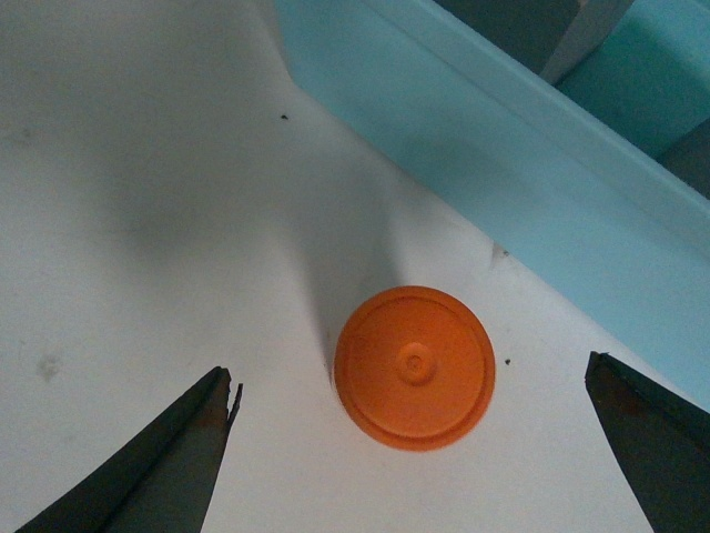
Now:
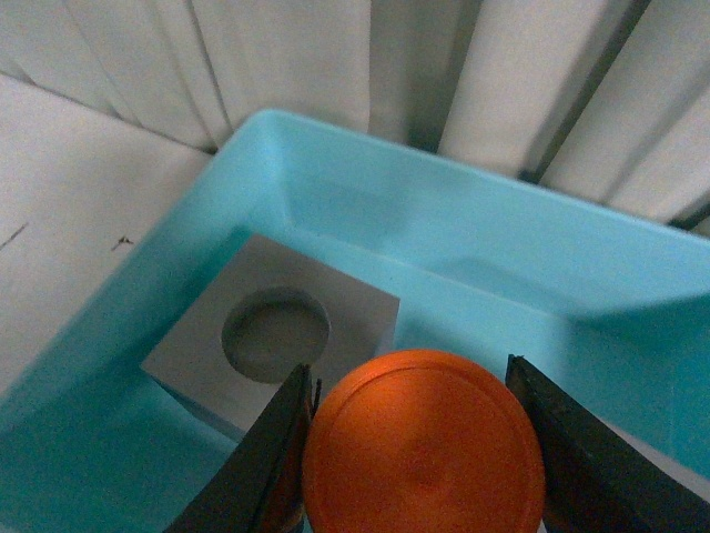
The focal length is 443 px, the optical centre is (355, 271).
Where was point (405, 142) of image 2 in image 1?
out of view
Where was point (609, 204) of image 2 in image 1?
out of view
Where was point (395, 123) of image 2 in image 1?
out of view
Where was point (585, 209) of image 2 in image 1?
out of view
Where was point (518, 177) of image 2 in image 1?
out of view
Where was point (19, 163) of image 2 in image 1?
out of view
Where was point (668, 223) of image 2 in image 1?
out of view
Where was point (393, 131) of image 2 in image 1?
out of view
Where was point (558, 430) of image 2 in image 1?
on the gripper
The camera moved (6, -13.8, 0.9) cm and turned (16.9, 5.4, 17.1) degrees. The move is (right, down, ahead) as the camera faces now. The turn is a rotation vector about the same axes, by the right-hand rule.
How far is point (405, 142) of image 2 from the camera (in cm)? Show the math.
In image 1: out of view, so can't triangulate
Depth by eye ~ 28.5 cm
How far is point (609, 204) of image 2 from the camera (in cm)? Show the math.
In image 1: out of view, so can't triangulate
Depth by eye ~ 24.0 cm
